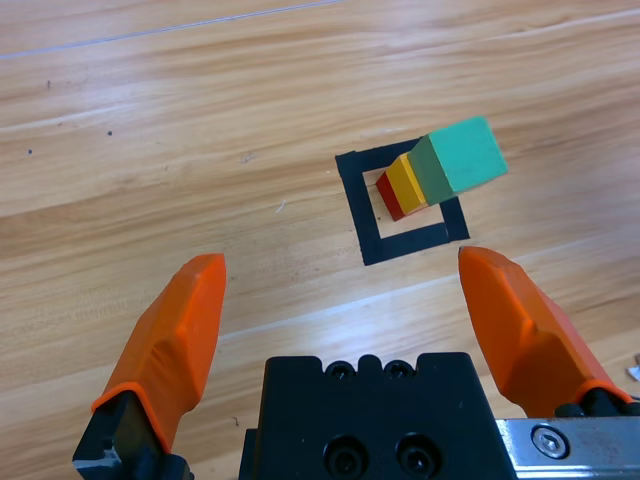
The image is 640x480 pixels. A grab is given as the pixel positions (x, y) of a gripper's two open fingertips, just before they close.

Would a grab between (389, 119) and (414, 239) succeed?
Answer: No

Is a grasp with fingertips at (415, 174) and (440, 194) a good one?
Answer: No

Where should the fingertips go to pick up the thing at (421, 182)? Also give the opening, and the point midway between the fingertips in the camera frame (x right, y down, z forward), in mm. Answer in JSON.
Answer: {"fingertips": [[422, 116], [464, 228]], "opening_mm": 83, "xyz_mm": [84, -49, 268]}

